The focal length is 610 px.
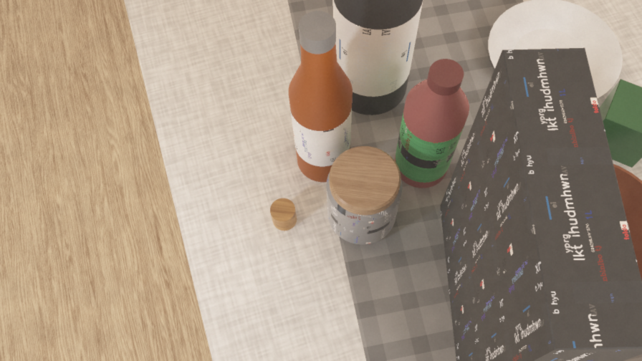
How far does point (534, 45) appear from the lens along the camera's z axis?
74.5cm

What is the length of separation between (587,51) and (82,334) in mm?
1058

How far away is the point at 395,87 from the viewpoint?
26.51 inches

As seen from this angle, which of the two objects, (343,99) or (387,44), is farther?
(387,44)

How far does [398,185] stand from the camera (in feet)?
1.871

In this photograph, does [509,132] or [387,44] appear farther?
[387,44]

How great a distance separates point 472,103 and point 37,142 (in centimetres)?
110.1

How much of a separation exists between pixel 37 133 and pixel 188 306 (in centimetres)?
57.4

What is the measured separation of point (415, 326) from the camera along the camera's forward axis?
1.993ft

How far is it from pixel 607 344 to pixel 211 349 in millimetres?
390

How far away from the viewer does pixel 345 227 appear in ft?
1.993

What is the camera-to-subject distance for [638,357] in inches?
23.21

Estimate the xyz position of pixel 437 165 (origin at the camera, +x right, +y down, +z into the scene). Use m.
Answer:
(0.120, -0.016, 0.622)

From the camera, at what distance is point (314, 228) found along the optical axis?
655 millimetres

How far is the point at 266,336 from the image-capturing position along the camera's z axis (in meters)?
0.607

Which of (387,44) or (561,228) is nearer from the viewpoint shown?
(561,228)

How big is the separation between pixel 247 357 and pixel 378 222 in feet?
0.611

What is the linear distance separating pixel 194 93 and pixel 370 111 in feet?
0.703

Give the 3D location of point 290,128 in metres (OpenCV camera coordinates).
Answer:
(-0.036, -0.061, 0.709)

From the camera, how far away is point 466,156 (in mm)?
526

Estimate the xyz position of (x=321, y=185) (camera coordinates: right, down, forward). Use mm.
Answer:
(0, 6, 676)

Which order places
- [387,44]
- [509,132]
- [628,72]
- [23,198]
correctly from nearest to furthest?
[509,132], [387,44], [628,72], [23,198]

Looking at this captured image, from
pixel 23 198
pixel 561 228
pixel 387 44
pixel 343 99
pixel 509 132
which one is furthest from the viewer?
pixel 23 198
